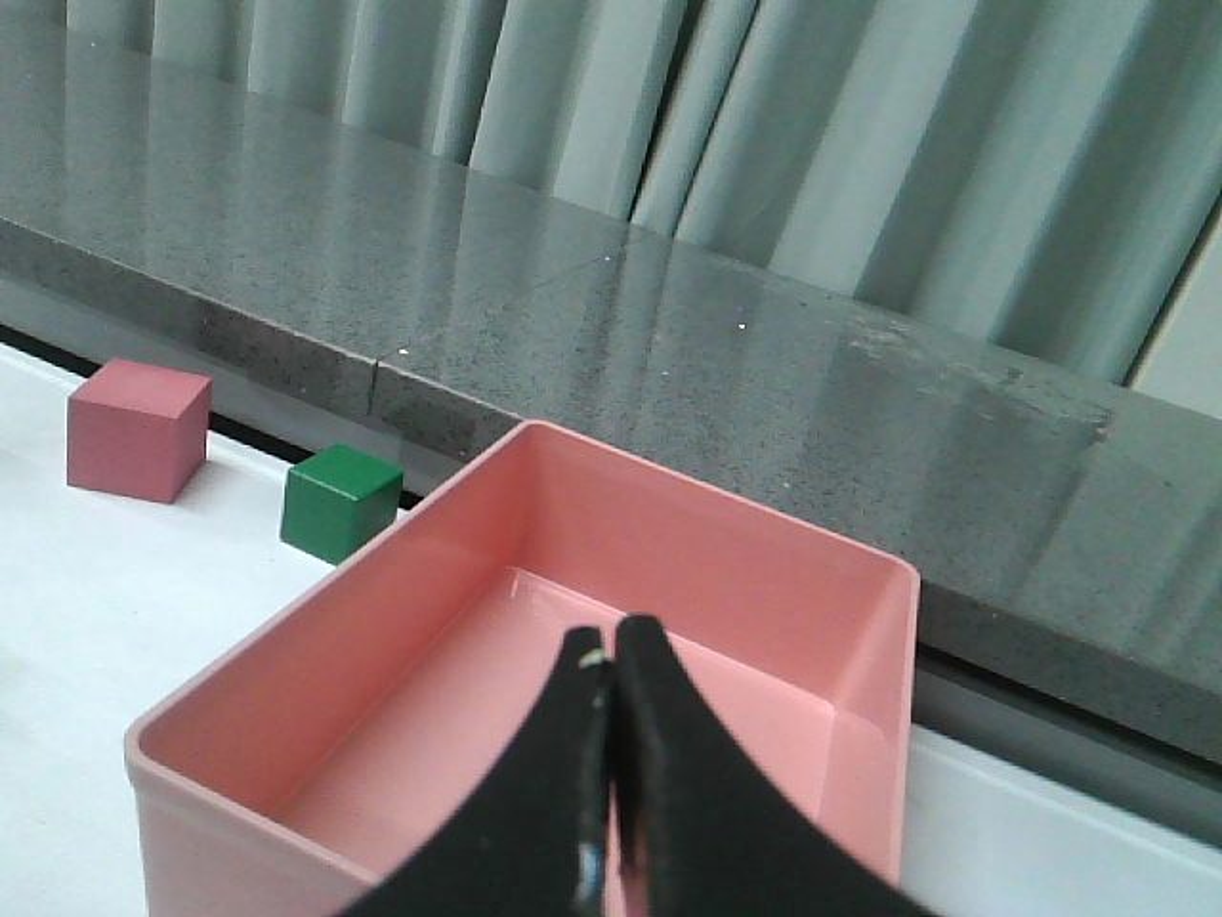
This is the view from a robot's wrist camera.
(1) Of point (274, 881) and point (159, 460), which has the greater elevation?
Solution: It's point (274, 881).
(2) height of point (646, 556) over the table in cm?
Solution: It's 4.9cm up.
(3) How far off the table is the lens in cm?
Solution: It's 33.9cm up.
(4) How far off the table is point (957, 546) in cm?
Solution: It's 9.3cm up.
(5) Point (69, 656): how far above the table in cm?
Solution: Its height is 0.0cm.
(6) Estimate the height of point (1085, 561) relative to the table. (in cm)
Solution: Its height is 9.1cm.
